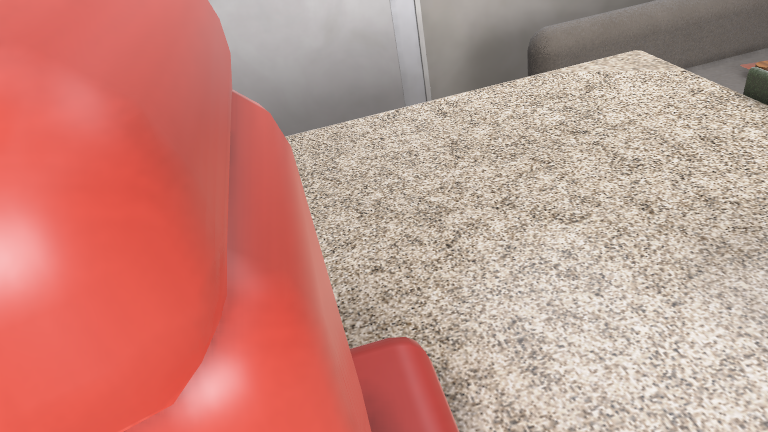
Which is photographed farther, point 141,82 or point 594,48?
point 594,48

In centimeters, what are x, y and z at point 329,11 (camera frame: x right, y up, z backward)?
(-27.7, 103.8, -274.3)

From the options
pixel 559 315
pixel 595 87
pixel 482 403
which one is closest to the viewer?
pixel 482 403

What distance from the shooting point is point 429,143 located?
1120 mm

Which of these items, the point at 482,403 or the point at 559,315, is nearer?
the point at 482,403

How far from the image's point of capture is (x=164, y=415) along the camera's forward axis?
159 mm

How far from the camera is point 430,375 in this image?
556 millimetres

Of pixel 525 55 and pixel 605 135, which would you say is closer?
pixel 605 135

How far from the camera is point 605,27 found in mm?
2280

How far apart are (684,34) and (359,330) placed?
2315mm

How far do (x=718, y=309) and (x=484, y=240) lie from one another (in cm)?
31.5

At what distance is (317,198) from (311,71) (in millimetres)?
2029

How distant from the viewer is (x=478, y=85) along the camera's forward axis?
3.279m

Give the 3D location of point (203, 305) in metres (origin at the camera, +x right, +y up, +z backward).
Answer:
(-0.049, -0.024, -0.147)

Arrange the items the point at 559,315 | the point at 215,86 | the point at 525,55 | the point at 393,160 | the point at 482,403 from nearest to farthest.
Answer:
the point at 215,86, the point at 482,403, the point at 559,315, the point at 393,160, the point at 525,55

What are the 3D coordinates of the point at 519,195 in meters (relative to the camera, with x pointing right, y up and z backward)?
(0.229, 0.035, -0.912)

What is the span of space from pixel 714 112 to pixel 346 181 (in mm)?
718

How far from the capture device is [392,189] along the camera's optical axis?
99.4 centimetres

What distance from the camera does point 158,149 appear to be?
13.6cm

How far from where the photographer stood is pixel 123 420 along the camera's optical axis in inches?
5.36

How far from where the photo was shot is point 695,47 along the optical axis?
239.8 cm

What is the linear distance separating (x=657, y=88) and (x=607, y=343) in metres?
0.748

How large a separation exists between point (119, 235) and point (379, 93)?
2.994m
